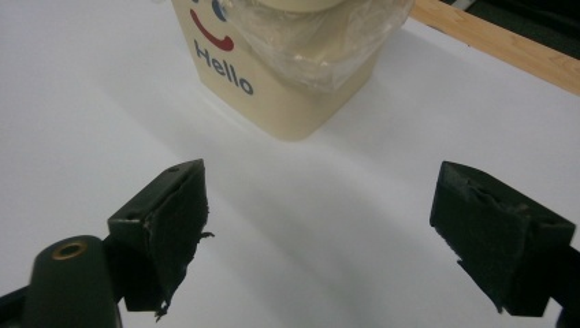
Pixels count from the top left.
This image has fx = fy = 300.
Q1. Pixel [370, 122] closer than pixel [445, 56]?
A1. yes

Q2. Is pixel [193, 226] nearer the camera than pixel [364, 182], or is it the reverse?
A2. pixel [193, 226]

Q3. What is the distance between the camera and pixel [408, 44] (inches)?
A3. 13.4 inches

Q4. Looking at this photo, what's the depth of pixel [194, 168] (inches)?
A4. 3.5 inches

